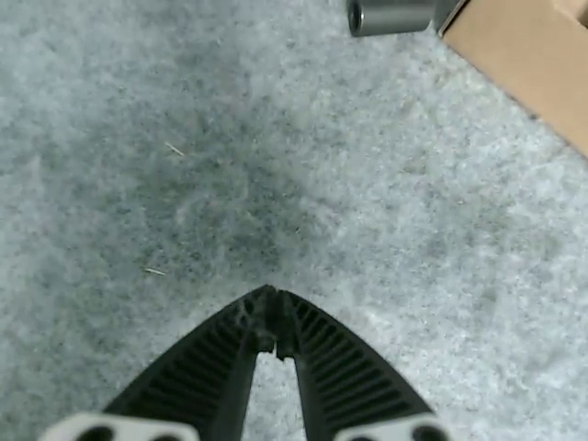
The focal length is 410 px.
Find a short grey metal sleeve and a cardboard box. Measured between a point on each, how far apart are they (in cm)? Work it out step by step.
Short grey metal sleeve: pixel (372, 17), depth ~ 18.2 cm
Cardboard box: pixel (527, 45), depth ~ 17.1 cm
Offset in the image plane ~ 6.4 cm
Depth offset = 18.2 - 17.1 = 1.1 cm
Straight-line distance = sqrt(offset in the image plane**2 + depth offset**2) = sqrt(6.4**2 + 1.1**2) = 6.5 cm
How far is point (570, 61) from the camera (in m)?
0.17
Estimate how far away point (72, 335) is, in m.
0.15
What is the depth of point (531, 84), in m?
0.19
